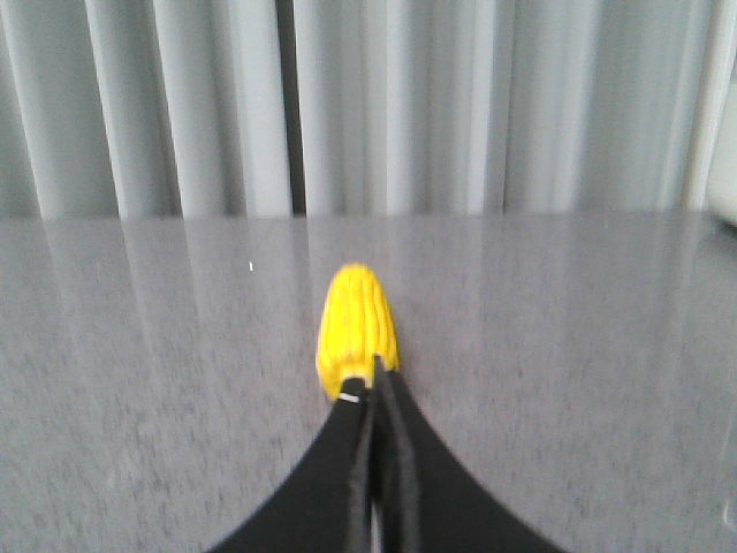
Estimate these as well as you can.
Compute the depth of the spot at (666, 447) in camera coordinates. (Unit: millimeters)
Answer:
306 mm.
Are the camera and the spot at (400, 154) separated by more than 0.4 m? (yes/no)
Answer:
Yes.
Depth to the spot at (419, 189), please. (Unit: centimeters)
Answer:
76.6 cm.
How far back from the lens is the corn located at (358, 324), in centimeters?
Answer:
35.3 cm.
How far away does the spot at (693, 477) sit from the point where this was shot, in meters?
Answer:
0.284 m.
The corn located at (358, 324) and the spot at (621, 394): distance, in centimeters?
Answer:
16.8 cm.
